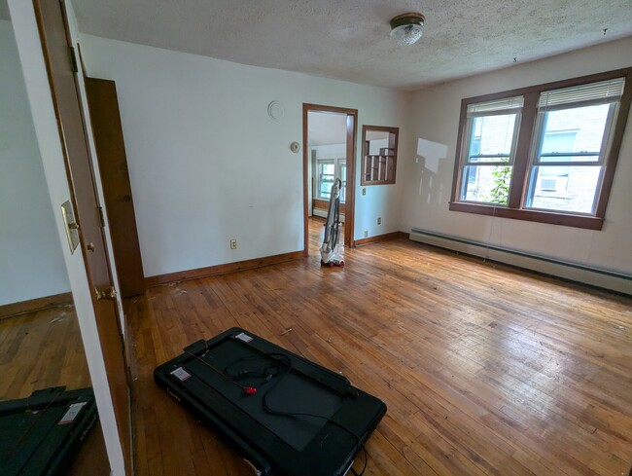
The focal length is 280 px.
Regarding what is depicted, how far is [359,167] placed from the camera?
15.2ft

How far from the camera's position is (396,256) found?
439 centimetres

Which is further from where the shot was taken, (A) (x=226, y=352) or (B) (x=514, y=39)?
(B) (x=514, y=39)

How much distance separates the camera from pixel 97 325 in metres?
0.90

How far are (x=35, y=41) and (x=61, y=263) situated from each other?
51cm

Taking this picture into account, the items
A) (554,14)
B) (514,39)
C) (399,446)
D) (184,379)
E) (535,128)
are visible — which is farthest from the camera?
(535,128)

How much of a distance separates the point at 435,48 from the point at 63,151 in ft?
11.1

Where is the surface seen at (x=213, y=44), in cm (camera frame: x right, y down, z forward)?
(-101, -190, 279)

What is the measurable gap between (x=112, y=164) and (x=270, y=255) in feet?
6.76

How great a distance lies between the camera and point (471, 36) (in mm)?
2699

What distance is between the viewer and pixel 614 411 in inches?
64.3

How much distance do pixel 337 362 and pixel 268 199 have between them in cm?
242

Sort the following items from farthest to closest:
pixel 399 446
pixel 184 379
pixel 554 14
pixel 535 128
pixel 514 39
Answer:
pixel 535 128
pixel 514 39
pixel 554 14
pixel 184 379
pixel 399 446

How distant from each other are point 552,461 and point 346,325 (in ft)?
4.75

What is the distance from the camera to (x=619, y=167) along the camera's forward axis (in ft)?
9.76

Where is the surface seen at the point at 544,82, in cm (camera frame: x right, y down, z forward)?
(272, -185, 339)

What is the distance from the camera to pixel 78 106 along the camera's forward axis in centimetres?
140

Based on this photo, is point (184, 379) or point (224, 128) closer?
point (184, 379)

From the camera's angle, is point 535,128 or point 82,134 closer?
point 82,134

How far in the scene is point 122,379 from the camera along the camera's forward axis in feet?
4.78

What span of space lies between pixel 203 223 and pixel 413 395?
2.79 meters

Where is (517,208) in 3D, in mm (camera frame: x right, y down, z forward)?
(2687, -389, 3783)

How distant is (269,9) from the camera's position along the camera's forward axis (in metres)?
2.18
